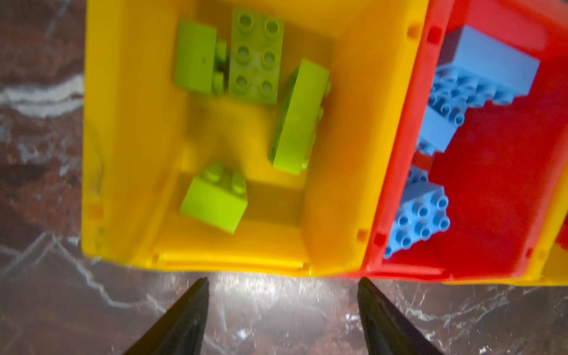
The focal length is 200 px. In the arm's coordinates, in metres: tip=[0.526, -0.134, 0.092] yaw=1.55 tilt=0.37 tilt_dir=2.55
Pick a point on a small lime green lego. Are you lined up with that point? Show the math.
Small lime green lego: at (216, 201)
Spot straight below the gripper: (268, 247)
Error right in the image ~ -0.031 m
Error up in the image ~ 0.036 m
Image right, in the arm's axes = (cos(yaw), sin(yaw)) = (cos(1.55), sin(1.55)) = (0.021, 1.000)
Image up, in the arm's axes = (-sin(yaw), cos(yaw)) = (-1.000, 0.021)
Move = error right * image right + error up * image up = -0.031 * (0.021, 1.000) + 0.036 * (-1.000, 0.021) = (-0.037, -0.030) m
Target = tip + move = (0.526, -0.134) + (-0.037, -0.030) = (0.489, -0.164) m
Length of the move = sqrt((-0.037)**2 + (-0.030)**2) = 0.048 m
Lined up (within 0.02 m)? 0.048 >= 0.02, so no
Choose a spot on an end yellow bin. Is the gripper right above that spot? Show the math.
End yellow bin: at (156, 130)
Spot straight below the gripper: (268, 247)
Error right in the image ~ -0.059 m
Error up in the image ~ 0.072 m
Image right, in the arm's axes = (cos(yaw), sin(yaw)) = (cos(1.55), sin(1.55)) = (0.021, 1.000)
Image up, in the arm's axes = (-sin(yaw), cos(yaw)) = (-1.000, 0.021)
Move = error right * image right + error up * image up = -0.059 * (0.021, 1.000) + 0.072 * (-1.000, 0.021) = (-0.073, -0.057) m
Target = tip + move = (0.526, -0.134) + (-0.073, -0.057) = (0.453, -0.191) m
Length of the move = sqrt((-0.073)**2 + (-0.057)**2) = 0.093 m
Lined up (within 0.02 m)? 0.093 >= 0.02, so no
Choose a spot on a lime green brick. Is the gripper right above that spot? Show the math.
Lime green brick: at (202, 52)
Spot straight below the gripper: (268, 247)
Error right in the image ~ -0.036 m
Error up in the image ~ 0.112 m
Image right, in the arm's axes = (cos(yaw), sin(yaw)) = (cos(1.55), sin(1.55)) = (0.021, 1.000)
Image up, in the arm's axes = (-sin(yaw), cos(yaw)) = (-1.000, 0.021)
Move = error right * image right + error up * image up = -0.036 * (0.021, 1.000) + 0.112 * (-1.000, 0.021) = (-0.113, -0.034) m
Target = tip + move = (0.526, -0.134) + (-0.113, -0.034) = (0.413, -0.168) m
Length of the move = sqrt((-0.113)**2 + (-0.034)**2) = 0.118 m
Lined up (within 0.02 m)? 0.118 >= 0.02, so no
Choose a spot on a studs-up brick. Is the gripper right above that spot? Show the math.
Studs-up brick: at (421, 219)
Spot straight below the gripper: (268, 247)
Error right in the image ~ 0.111 m
Error up in the image ~ 0.013 m
Image right, in the arm's axes = (cos(yaw), sin(yaw)) = (cos(1.55), sin(1.55)) = (0.021, 1.000)
Image up, in the arm's axes = (-sin(yaw), cos(yaw)) = (-1.000, 0.021)
Move = error right * image right + error up * image up = 0.111 * (0.021, 1.000) + 0.013 * (-1.000, 0.021) = (-0.011, 0.111) m
Target = tip + move = (0.526, -0.134) + (-0.011, 0.111) = (0.515, -0.023) m
Length of the move = sqrt((-0.011)**2 + 0.111**2) = 0.112 m
Lined up (within 0.02 m)? 0.112 >= 0.02, so no
